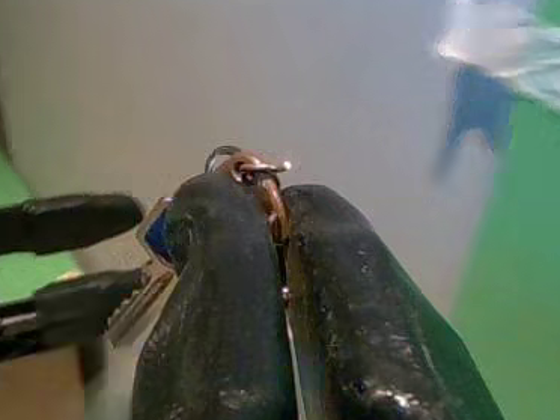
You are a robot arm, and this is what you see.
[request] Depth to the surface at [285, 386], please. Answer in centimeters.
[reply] 6.2 centimeters
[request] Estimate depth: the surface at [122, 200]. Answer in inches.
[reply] 10.9 inches
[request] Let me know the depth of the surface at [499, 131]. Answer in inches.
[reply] 9.5 inches
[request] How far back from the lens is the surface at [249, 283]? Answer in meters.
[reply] 0.067 meters
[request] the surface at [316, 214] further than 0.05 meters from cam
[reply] yes
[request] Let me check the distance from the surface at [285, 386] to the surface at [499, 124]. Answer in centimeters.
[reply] 20.2 centimeters
